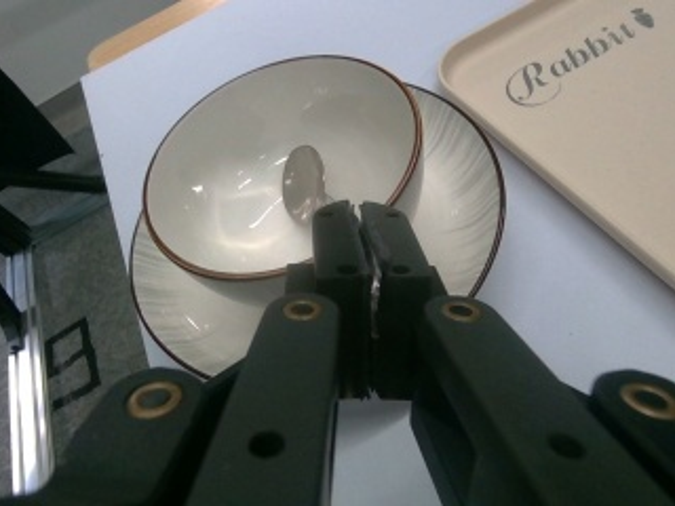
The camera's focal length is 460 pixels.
- So how far away from us is the spot at pixel (258, 294) in this picture, in cm? Reply in plain English.
- 16.2 cm or so.
- Locate a bowl and estimate the distance from the camera (cm).
- (226, 159), 21.6 cm
- Tell me which of the spoon and the spot at pixel (133, 190) sits nearer to the lens. Reply in plain English.
- The spoon is nearer the lens.
- Locate a plate with one point.
- (452, 190)
- Is the spot at pixel (446, 144) nearer to the camera than the spot at pixel (353, 433), or the other way round? Reply in plain English.
- Looks like the spot at pixel (353, 433).
